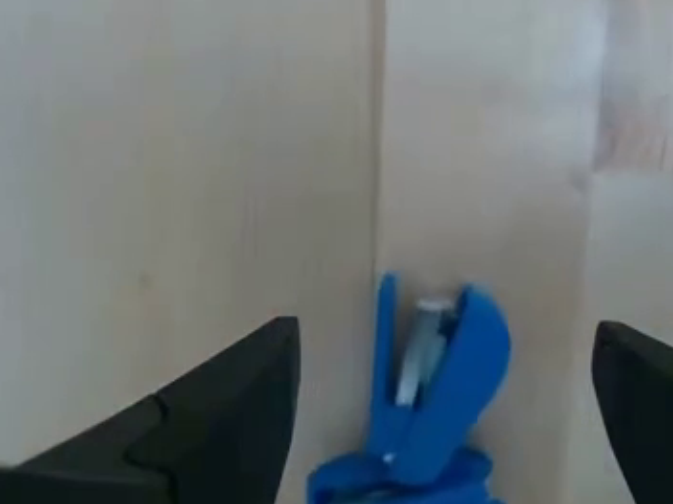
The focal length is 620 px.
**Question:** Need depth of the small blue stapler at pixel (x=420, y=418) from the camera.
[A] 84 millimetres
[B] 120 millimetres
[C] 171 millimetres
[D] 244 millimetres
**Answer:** [B] 120 millimetres

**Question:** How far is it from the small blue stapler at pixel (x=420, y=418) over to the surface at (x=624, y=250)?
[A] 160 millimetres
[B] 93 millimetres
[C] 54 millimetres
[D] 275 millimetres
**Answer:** [C] 54 millimetres

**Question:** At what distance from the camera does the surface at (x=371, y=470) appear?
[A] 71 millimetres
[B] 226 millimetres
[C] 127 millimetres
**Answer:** [C] 127 millimetres

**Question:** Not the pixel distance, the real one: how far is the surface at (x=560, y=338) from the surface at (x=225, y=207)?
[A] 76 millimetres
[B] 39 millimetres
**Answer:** [A] 76 millimetres

